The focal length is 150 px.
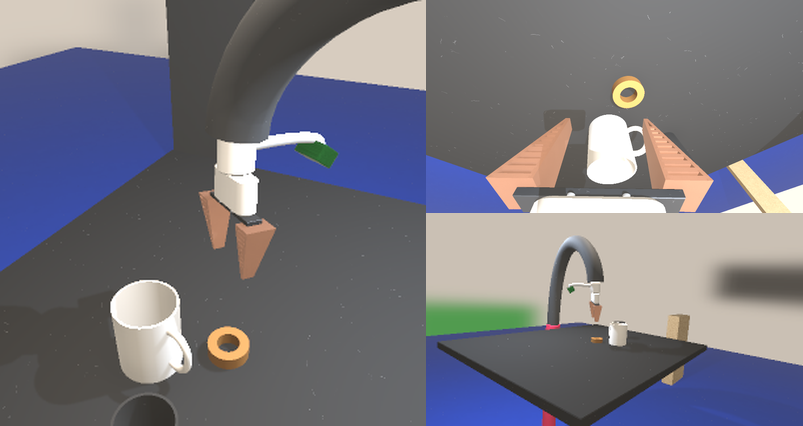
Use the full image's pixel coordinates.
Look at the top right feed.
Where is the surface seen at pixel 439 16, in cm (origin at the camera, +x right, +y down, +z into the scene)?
(-22.7, -11.6, 19.3)

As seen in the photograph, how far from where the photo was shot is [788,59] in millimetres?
284

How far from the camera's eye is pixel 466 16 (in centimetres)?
19.5

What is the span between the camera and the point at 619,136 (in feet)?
0.888

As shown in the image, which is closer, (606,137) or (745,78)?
(606,137)

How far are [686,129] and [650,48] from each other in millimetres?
231

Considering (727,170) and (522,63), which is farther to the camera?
(727,170)

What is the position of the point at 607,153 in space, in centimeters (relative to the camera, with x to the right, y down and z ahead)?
(-1.2, 7.5, 23.8)

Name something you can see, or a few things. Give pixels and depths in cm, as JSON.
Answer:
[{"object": "mug", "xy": [611, 144], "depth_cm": 25.2}]

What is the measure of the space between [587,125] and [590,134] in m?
0.037

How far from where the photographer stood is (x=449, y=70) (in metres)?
0.233

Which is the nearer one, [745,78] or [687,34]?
[687,34]

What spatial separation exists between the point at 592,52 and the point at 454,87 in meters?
0.238

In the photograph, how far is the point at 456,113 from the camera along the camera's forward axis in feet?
0.906

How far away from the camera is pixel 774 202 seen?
1.194m

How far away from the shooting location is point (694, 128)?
37.2 centimetres

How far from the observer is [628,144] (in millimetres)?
273

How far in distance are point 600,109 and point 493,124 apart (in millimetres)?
218
